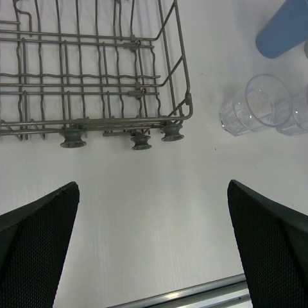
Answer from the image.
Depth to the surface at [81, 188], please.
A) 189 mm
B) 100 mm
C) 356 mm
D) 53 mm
C)

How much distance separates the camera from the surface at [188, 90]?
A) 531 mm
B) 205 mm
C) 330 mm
C)

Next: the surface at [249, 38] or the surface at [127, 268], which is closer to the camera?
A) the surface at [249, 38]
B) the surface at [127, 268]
B)

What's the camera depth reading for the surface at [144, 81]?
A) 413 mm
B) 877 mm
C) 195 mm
A)

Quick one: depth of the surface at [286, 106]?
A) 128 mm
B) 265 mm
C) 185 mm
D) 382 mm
D)

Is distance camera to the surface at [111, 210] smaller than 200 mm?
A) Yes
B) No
B)

